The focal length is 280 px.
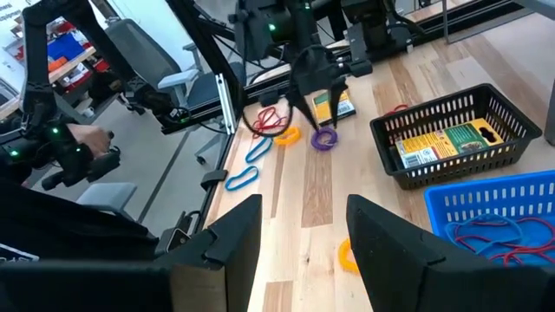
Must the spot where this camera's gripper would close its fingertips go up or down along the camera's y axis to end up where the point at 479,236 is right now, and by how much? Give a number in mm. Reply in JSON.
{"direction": "down", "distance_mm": 62}

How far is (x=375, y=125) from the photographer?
40.8 centimetres

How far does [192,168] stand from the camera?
227.2 cm

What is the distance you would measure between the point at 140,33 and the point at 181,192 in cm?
113.9

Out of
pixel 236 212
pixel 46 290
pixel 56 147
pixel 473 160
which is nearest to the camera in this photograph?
pixel 46 290

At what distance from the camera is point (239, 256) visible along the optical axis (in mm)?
70

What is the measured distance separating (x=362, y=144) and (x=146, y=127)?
135.33 inches

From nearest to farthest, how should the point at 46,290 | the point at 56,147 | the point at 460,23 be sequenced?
the point at 46,290
the point at 56,147
the point at 460,23

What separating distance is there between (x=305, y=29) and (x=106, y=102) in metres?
3.770

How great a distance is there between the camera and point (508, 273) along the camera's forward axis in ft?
0.130

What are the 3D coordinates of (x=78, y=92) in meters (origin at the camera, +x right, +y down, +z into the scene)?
(-2.395, -0.782, 3.347)

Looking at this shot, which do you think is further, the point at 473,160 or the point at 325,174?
the point at 325,174

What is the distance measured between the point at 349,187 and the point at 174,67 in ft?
6.384

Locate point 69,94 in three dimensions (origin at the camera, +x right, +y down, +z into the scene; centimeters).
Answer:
(-245.3, -74.7, 328.4)

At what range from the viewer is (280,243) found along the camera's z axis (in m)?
0.394

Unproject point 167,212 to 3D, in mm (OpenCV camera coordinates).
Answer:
(-783, 395, 1996)

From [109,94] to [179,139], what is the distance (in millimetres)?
1438

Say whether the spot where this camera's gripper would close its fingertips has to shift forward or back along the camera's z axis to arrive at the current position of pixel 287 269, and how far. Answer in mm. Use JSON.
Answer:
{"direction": "forward", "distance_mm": 252}

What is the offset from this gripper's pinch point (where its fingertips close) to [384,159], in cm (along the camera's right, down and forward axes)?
(12.5, -1.6, 24.6)

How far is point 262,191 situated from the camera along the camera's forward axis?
488mm

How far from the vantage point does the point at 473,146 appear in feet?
1.156

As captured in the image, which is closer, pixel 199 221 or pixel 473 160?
pixel 473 160

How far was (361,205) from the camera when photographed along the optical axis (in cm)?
9.3

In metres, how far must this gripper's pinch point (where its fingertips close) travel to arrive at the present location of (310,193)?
0.330

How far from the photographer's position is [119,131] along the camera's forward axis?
360.1 cm
